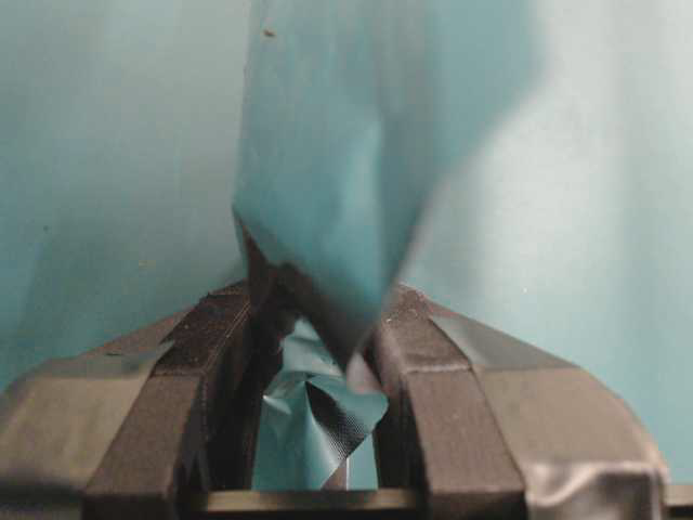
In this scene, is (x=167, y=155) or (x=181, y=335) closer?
(x=181, y=335)

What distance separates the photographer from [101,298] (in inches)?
5.82

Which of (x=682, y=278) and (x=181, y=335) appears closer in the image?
(x=181, y=335)

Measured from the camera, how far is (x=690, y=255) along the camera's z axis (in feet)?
0.53

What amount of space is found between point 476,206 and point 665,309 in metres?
0.05

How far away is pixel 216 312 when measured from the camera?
0.367 ft

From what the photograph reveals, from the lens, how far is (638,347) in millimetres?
157

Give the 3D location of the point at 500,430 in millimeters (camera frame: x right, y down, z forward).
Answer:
(17, 18, 71)

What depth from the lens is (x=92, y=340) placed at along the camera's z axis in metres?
0.15

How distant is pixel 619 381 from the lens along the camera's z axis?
0.15 metres

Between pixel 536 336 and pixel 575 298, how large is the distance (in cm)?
1.3

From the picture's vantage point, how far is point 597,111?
0.17 metres

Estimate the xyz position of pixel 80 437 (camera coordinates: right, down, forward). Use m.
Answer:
(-0.026, 0.018, 0.070)

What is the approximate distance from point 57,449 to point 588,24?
157mm

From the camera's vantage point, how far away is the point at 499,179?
0.530 ft

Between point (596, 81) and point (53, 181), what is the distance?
12.8 cm

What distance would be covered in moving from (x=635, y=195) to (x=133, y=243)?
0.12 metres

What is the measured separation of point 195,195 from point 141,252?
1.7 centimetres

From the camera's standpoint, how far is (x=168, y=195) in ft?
0.49

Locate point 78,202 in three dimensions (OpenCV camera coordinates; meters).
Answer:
(-0.055, -0.012, 0.148)
